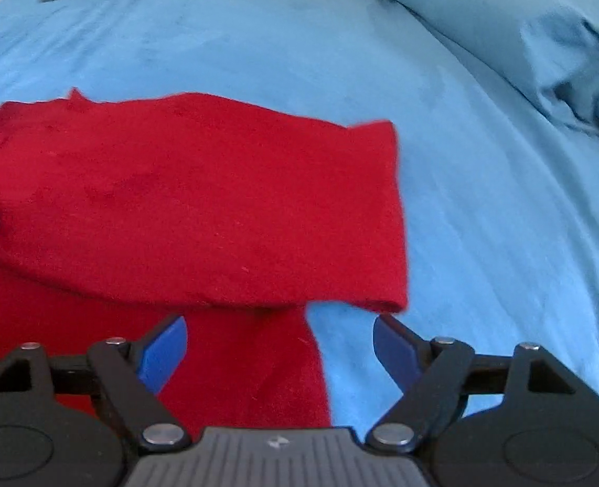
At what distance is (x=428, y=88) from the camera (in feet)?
1.238

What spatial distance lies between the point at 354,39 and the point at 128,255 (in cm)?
43.6

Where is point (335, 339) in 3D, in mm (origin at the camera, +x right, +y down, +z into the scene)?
(19, 49, 197)

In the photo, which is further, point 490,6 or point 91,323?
point 490,6

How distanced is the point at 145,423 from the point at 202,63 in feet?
1.487

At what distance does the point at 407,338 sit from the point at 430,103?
31.7 centimetres

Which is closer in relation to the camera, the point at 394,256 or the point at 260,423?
the point at 260,423

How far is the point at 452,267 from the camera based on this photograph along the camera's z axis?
22.8cm

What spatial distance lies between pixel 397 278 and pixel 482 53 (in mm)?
376

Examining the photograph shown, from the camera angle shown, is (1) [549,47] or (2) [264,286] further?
(1) [549,47]

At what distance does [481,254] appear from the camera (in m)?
0.236

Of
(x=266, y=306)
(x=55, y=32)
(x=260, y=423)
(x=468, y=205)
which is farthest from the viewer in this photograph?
(x=55, y=32)

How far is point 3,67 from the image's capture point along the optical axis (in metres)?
0.483

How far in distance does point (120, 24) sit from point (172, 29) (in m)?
0.133

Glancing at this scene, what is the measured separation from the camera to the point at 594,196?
27.0 centimetres

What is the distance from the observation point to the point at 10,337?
16.0cm

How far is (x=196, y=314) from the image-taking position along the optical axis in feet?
0.654

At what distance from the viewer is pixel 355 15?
22.28 inches

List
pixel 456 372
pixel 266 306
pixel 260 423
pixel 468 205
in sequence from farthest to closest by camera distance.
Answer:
pixel 468 205
pixel 266 306
pixel 260 423
pixel 456 372

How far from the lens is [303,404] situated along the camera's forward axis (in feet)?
0.506

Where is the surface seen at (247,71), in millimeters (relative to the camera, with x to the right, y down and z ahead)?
(-57, -193, 407)

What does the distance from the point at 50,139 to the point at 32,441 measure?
12.84 inches

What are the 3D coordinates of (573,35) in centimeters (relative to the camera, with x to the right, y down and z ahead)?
(28.4, -20.9, 28.2)
